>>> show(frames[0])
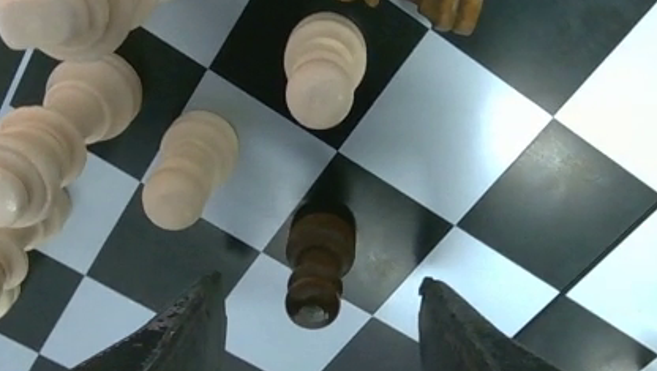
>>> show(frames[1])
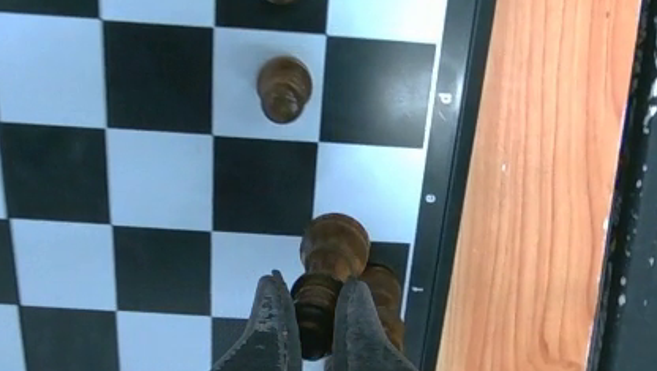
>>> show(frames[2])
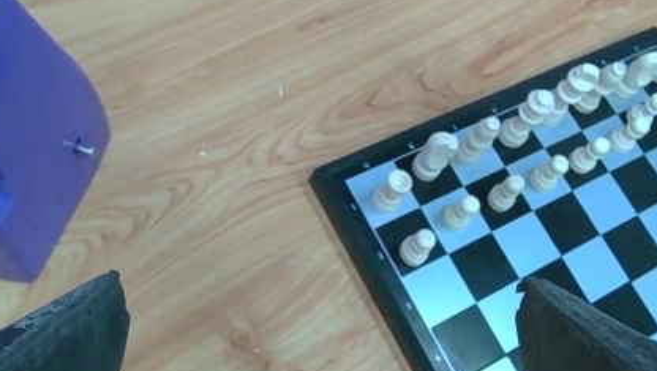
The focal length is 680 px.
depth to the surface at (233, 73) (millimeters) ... 428
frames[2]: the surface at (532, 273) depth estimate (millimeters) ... 394
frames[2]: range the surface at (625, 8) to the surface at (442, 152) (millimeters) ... 235
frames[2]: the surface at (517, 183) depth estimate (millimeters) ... 384
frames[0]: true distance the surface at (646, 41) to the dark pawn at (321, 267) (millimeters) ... 77
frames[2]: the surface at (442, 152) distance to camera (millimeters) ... 380
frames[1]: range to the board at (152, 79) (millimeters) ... 199
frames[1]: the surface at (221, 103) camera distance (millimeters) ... 201
